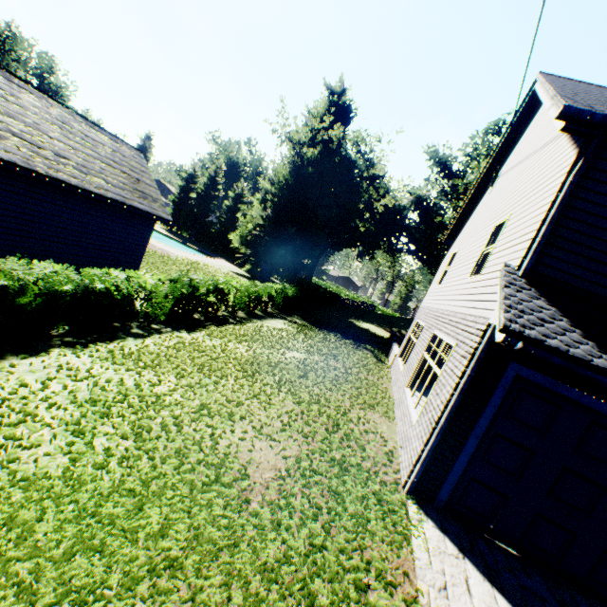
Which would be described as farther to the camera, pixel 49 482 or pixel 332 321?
pixel 332 321

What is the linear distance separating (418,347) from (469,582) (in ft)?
22.7

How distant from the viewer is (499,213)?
26.7 feet

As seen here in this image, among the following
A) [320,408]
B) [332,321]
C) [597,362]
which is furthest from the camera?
[332,321]

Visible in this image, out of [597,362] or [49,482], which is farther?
[597,362]

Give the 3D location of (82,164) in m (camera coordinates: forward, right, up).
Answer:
(10.05, -7.31, 4.60)

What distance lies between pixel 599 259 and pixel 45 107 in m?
15.0

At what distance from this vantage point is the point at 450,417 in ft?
18.0

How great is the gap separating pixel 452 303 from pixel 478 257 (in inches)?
55.0

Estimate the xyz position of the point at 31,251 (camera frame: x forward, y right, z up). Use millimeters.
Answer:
(9250, -8282, 1575)

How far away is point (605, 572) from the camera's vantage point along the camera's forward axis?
16.3 ft

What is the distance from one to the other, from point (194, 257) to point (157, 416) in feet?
95.7

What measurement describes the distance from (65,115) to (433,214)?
163 ft

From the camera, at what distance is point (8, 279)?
604 centimetres

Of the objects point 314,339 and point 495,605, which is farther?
point 314,339

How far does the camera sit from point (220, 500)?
4.18 metres

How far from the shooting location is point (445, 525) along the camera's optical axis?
5.17m

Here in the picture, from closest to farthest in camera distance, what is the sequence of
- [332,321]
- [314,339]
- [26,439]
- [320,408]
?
[26,439] < [320,408] < [314,339] < [332,321]

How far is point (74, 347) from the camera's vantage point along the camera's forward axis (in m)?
7.06

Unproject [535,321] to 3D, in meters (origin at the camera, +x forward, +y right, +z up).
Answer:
(4.30, 3.28, -0.26)

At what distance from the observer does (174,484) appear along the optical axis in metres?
4.17

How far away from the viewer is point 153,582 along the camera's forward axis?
119 inches

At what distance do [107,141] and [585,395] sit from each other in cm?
1618
